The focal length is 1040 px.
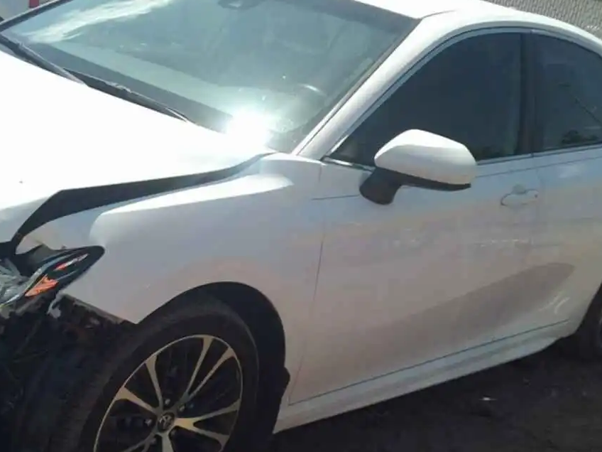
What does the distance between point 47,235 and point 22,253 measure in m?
0.08

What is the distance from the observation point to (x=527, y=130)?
4.46m

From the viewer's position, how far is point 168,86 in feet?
12.3

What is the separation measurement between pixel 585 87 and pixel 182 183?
2599 millimetres

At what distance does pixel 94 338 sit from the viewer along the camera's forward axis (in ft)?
9.16

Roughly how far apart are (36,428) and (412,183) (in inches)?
57.6

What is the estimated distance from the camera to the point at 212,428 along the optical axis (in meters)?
3.29

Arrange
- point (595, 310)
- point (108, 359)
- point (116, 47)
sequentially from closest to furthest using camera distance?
1. point (108, 359)
2. point (116, 47)
3. point (595, 310)

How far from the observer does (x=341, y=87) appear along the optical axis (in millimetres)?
3735

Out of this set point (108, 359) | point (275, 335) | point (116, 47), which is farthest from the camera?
point (116, 47)

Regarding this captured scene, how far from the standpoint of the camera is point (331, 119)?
3591mm

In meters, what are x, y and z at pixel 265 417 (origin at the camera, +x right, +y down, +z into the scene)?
(-0.12, 0.64, 3.48)

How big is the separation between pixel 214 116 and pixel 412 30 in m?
0.93

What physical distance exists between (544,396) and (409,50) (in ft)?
7.11

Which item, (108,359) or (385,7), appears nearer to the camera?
(108,359)

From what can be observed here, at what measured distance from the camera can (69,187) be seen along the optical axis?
109 inches

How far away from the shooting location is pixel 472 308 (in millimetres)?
4242

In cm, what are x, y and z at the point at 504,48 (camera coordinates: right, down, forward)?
(84, -73, 443)

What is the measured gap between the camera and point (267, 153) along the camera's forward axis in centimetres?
335

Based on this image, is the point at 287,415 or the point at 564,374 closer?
the point at 287,415

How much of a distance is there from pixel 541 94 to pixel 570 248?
705 millimetres

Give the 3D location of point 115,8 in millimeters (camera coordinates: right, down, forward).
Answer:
(-789, -919, 4401)

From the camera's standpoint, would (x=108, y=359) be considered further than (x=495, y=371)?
No
